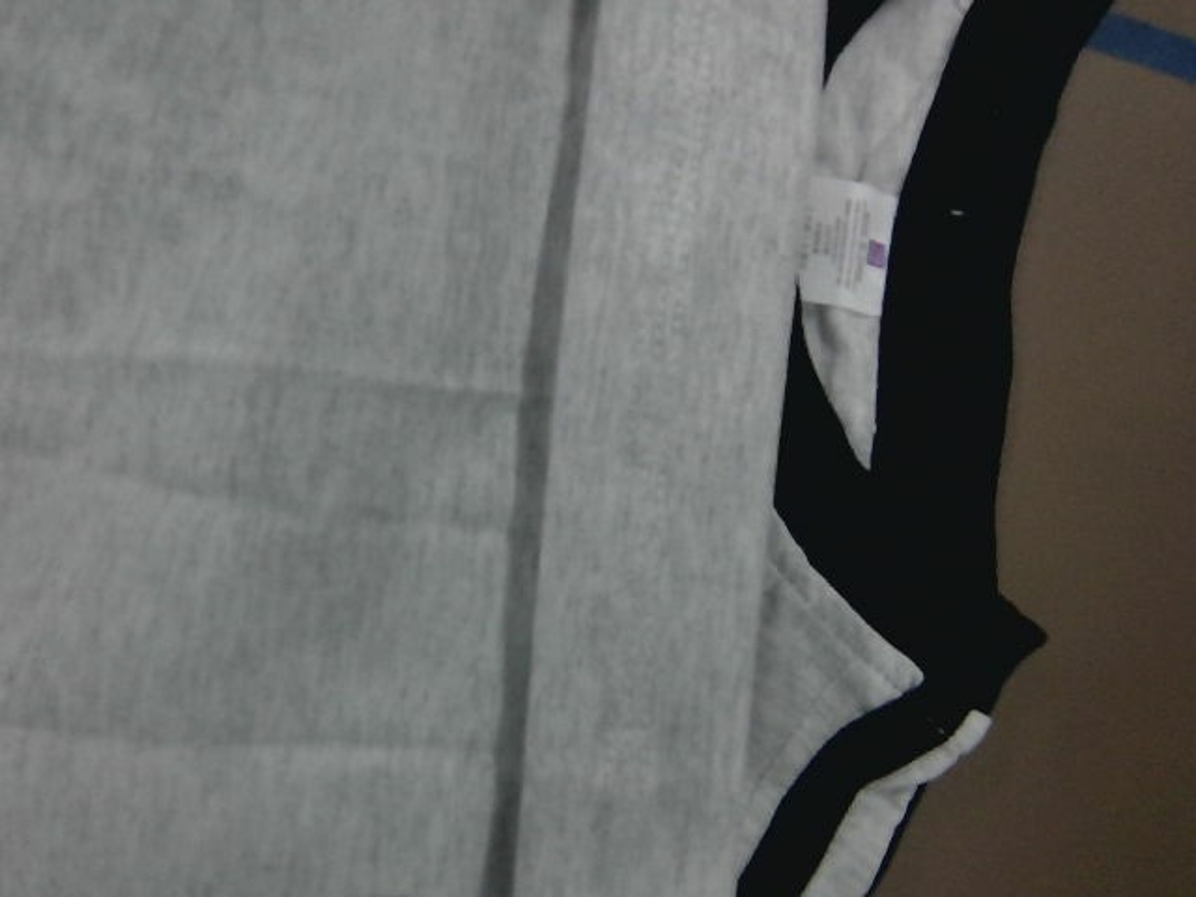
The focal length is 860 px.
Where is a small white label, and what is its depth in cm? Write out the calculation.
Position in the image: (849, 223)
Opposite edges: (837, 306), (855, 182)
Apparent size = sqrt((855 - 837)^2 + (306 - 182)^2) = 125 px
True size ≈ 2.5 cm
Distance = focal length * true size / apparent size = 860 * 2.5 / 125 = 17.2 cm
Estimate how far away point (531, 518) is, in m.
0.156
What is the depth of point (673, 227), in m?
0.153
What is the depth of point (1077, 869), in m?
0.183
